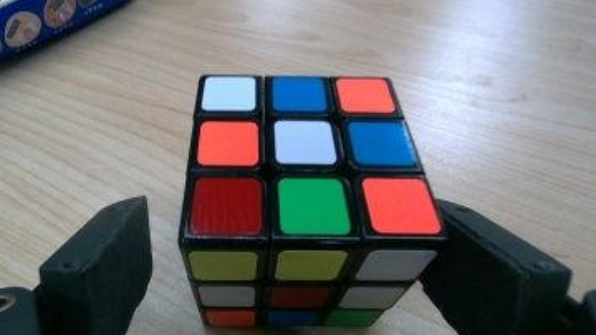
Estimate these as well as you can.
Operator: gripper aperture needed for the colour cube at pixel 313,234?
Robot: about 4.8 cm
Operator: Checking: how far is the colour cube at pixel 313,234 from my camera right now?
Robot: about 6.4 cm
